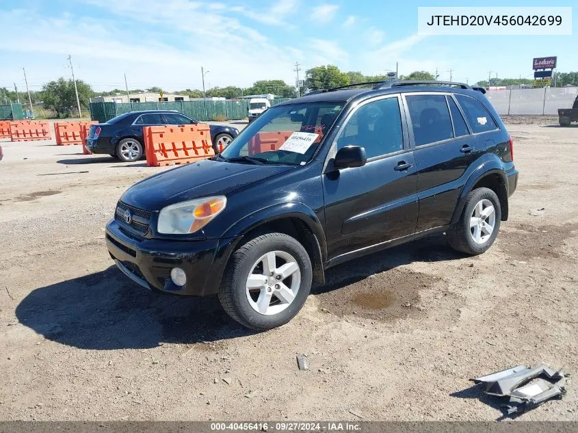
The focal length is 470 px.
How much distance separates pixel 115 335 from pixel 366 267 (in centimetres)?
260

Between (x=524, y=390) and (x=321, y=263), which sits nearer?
(x=524, y=390)

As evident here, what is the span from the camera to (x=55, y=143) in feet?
76.8

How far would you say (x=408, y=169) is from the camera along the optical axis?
436 cm

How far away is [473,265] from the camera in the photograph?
4953mm

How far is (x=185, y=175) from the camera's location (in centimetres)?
414

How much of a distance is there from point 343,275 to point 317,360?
1643mm

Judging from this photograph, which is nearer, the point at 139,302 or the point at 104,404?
the point at 104,404

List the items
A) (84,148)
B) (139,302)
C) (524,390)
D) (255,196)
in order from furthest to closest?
1. (84,148)
2. (139,302)
3. (255,196)
4. (524,390)

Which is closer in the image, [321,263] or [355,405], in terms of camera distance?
[355,405]

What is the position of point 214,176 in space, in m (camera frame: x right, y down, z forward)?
(-0.62, -0.33, 3.90)

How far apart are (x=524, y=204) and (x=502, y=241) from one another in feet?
7.56

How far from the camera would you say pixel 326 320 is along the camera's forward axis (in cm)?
385

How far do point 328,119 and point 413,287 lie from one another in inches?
70.0

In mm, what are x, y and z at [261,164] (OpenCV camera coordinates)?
(-242, -459, 4117)

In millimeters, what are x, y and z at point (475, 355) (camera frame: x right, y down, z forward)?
(1296, 964, 3238)

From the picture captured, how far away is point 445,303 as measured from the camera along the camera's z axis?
4.09m

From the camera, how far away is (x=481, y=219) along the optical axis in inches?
203

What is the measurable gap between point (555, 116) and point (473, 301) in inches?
1444

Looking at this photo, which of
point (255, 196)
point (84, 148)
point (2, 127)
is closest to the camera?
point (255, 196)

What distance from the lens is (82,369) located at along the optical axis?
3.25 m

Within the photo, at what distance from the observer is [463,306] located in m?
4.00

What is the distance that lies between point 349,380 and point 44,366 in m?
2.14
